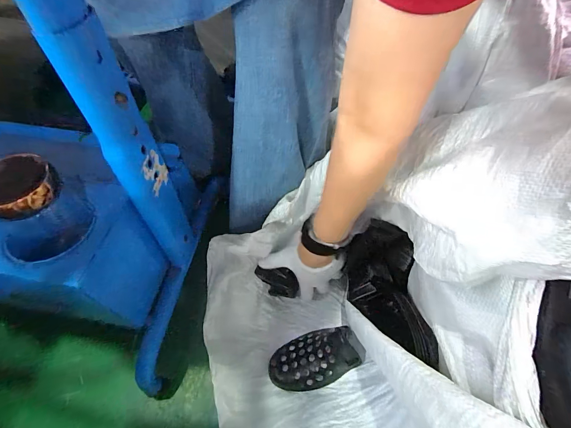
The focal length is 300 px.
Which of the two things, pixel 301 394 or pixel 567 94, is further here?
pixel 301 394

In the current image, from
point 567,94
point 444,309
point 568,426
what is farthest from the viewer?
point 444,309

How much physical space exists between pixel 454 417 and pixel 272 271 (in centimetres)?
30.3

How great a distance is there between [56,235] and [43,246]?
0.028 m

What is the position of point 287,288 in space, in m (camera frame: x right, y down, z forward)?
(0.003, 0.119, 0.474)

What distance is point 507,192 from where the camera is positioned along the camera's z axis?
0.210m

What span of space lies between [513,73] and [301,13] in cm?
32.0

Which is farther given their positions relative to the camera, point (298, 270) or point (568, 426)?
point (298, 270)

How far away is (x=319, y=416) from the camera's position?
39.8 cm

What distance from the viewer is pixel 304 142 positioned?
410 mm

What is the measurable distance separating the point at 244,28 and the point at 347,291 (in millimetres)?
421

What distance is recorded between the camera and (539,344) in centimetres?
22.7

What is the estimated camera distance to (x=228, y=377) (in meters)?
0.443

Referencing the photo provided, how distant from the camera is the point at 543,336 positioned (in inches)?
8.98

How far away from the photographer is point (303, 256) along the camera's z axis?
41.6cm

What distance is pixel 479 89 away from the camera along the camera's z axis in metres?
0.421

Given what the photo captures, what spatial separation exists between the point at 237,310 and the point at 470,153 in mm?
398

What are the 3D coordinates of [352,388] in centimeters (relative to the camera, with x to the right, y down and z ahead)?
(9.6, 25.0, 42.6)

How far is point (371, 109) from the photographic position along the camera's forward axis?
0.233 m

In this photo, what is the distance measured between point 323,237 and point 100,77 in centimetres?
26.0

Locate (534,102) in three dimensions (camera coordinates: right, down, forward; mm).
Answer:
(224, -101, 268)

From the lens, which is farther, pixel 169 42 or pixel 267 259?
pixel 267 259

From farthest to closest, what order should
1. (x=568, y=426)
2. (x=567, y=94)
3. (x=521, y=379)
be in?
(x=567, y=94)
(x=521, y=379)
(x=568, y=426)
